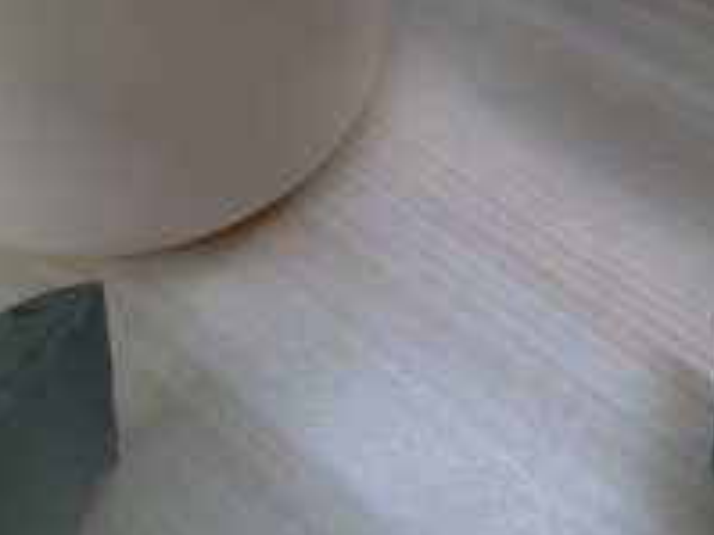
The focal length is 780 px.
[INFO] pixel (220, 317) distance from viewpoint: 11.7 cm
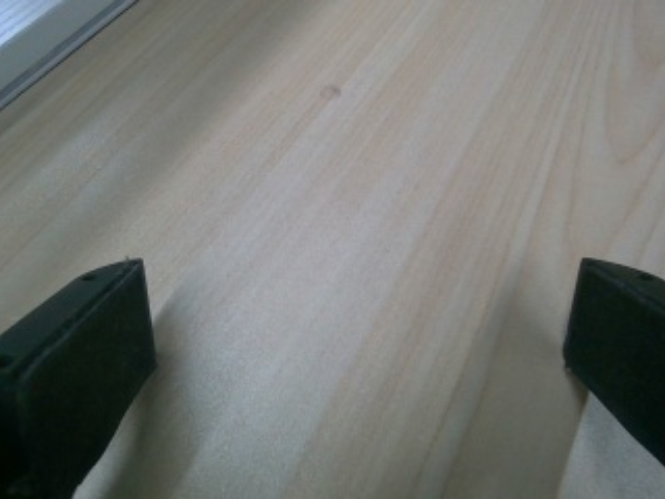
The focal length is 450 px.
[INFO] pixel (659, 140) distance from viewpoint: 14.9 cm
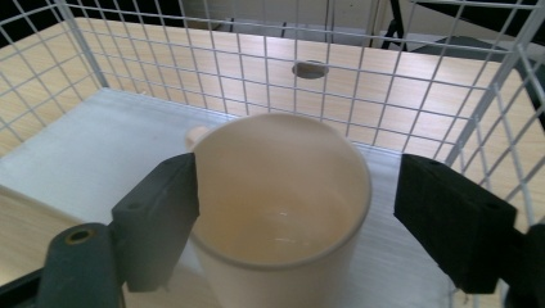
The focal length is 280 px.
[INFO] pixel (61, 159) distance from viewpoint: 26.6 cm
